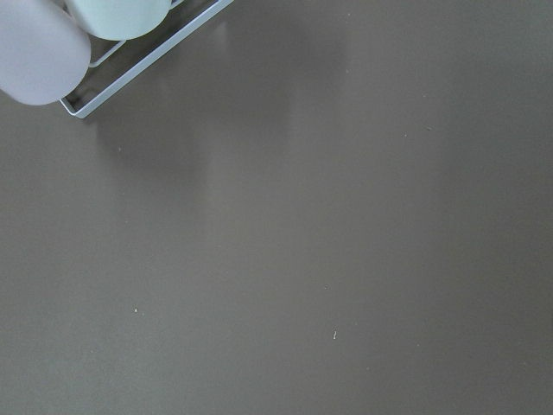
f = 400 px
From the viewpoint of this shot, is point (71,279) under 900 millimetres away?
A. No
B. Yes
B
Find how much deeper point (97,386) is than point (41,51) in this image.
A. 200 millimetres
B. 114 millimetres
B
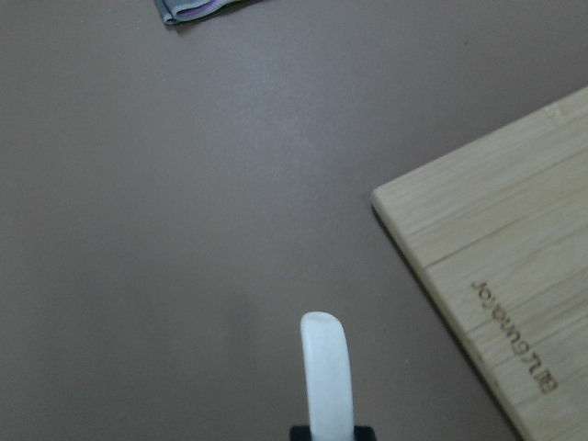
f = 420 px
From the viewpoint of this shot, is point (378,112) under 550 millimetres away?
A. No
B. Yes
B
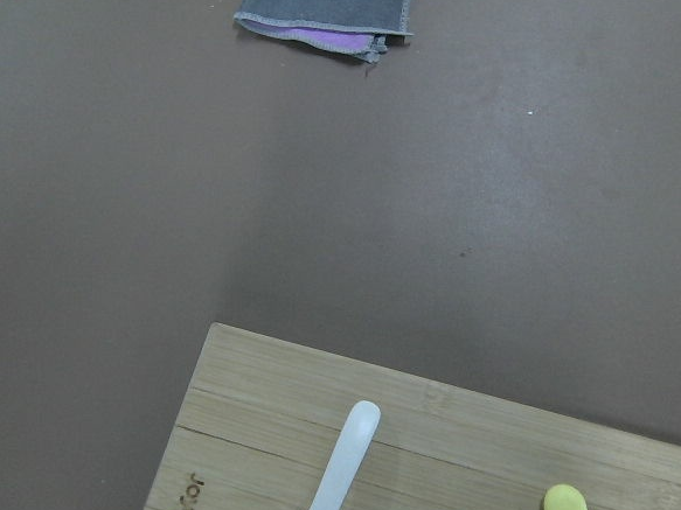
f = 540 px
From the viewpoint of this shot, is point (257,249) under 800 millimetres away?
A. No
B. Yes
B
